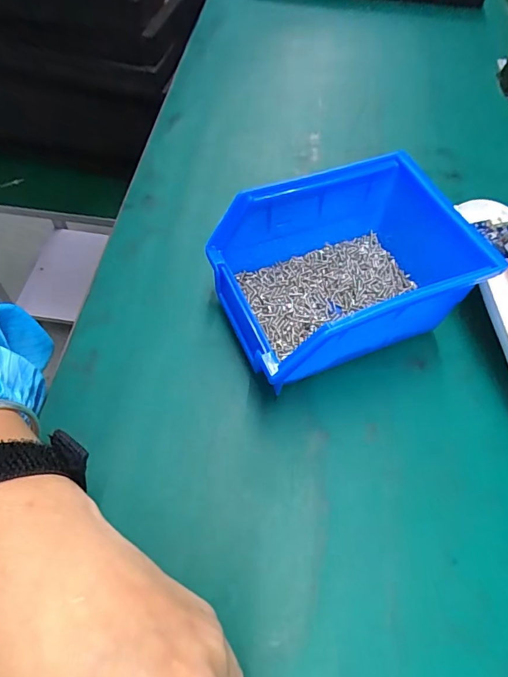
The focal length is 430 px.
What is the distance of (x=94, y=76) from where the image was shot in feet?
1.899

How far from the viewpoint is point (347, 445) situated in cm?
25.6

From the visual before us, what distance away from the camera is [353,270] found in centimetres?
31.0

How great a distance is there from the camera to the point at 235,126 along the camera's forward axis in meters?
0.415

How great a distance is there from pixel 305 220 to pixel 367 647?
24.5cm

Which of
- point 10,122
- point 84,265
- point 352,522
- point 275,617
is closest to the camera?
point 275,617

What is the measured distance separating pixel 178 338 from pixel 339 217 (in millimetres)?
140

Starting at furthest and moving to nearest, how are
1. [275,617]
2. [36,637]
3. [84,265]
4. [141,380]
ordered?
[84,265] > [141,380] > [275,617] > [36,637]

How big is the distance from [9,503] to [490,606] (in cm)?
23.0

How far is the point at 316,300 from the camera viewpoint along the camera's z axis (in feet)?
0.991

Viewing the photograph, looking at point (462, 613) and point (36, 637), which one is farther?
point (462, 613)

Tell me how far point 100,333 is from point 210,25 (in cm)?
43.4

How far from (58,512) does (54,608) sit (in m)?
0.033

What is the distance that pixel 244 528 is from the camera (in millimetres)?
230

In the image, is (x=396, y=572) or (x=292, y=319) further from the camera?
(x=292, y=319)

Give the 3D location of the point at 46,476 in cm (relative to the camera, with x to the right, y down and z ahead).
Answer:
(-8.3, 5.5, 17.2)

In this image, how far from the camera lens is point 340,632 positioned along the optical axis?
0.208 meters

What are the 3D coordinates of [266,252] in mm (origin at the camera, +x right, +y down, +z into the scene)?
(8, -59, 302)

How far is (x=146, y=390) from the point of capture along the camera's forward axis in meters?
0.272

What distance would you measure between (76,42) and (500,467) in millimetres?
652

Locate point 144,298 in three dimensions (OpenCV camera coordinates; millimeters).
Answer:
(-79, -29, 311)

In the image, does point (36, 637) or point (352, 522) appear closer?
point (36, 637)

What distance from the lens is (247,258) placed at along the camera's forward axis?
0.299 metres
